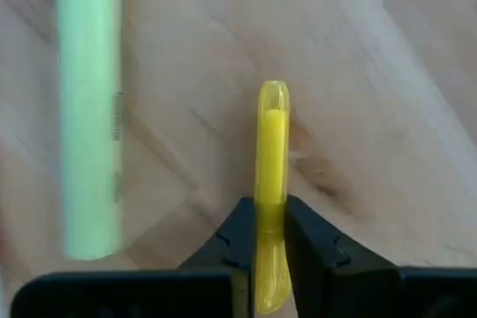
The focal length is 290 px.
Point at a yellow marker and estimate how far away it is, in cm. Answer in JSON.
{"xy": [273, 208], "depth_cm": 9.2}
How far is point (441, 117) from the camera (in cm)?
10.9
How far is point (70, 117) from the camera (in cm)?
8.5
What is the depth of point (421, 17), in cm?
10.0
